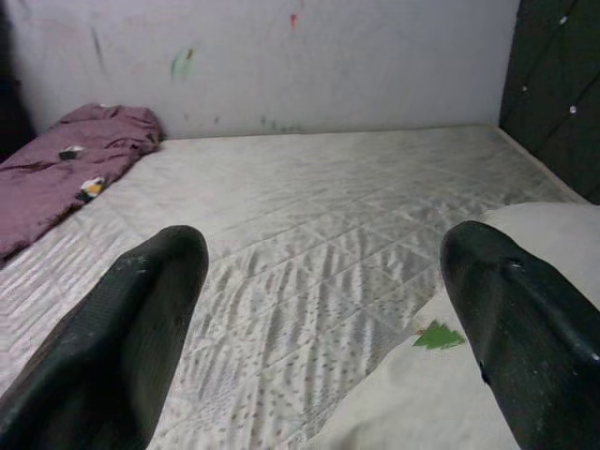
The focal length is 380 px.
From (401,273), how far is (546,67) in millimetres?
702

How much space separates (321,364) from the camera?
0.517 m

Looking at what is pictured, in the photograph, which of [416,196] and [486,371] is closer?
[486,371]

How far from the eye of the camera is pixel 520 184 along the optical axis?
903mm

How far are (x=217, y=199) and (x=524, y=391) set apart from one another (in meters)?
0.944

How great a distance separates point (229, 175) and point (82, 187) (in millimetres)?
401

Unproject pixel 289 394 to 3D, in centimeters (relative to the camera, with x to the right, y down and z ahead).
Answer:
(-1.7, 21.4, 48.0)

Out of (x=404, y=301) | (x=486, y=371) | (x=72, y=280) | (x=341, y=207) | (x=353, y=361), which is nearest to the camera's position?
(x=486, y=371)

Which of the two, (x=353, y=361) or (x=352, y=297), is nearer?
(x=353, y=361)

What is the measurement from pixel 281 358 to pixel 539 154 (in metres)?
0.872

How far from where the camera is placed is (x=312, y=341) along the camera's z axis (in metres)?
0.552

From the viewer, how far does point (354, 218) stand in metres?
0.836

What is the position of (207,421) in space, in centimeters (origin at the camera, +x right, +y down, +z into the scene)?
(-11.3, 23.6, 45.7)

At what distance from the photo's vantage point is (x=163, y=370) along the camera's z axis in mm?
75

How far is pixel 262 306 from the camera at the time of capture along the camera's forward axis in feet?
2.040

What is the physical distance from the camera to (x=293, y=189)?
38.61 inches

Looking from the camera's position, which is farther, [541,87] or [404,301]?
[541,87]

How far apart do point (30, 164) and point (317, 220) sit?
0.951 meters

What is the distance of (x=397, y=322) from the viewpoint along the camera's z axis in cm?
57.1

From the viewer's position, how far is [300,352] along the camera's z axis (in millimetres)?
537

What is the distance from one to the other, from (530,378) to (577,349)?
0.041ft

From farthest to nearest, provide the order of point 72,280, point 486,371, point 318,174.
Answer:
point 318,174 → point 72,280 → point 486,371

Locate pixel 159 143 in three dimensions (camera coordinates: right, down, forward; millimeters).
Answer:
(-516, -287, 1388)
